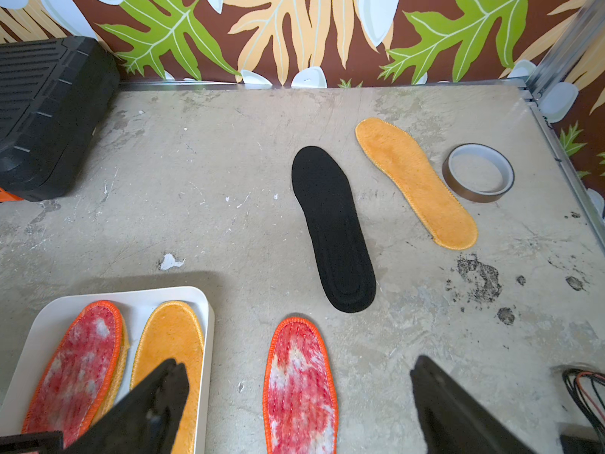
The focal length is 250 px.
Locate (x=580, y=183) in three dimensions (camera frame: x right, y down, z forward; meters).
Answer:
(0.399, -0.058, 0.379)

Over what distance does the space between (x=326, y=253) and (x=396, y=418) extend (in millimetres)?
171

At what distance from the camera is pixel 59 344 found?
0.268 m

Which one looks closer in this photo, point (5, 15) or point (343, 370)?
point (343, 370)

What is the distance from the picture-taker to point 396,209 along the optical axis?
0.356 metres

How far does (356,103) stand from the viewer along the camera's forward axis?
451 millimetres

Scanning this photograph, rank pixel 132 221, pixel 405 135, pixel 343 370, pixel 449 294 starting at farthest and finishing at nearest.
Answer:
pixel 405 135 > pixel 132 221 > pixel 449 294 > pixel 343 370

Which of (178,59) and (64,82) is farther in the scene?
(178,59)

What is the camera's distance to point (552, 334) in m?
0.285

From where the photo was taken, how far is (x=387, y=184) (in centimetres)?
37.5

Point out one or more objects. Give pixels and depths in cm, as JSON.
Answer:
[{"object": "tape roll", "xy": [478, 173], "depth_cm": 37.6}, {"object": "matching red-white insole", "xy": [300, 409], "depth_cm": 25.1}, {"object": "black insole", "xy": [334, 232], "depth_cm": 33.4}]

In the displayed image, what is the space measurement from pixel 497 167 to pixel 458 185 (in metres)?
0.078

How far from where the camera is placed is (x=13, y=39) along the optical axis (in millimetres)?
443

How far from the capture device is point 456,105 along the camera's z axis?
0.445 meters

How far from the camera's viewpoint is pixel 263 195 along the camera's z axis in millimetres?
371

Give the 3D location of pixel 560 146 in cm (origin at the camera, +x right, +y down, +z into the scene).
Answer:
(40.5, -11.9, 41.4)

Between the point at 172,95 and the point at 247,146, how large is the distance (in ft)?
0.665

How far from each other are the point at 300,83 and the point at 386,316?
1.371 ft
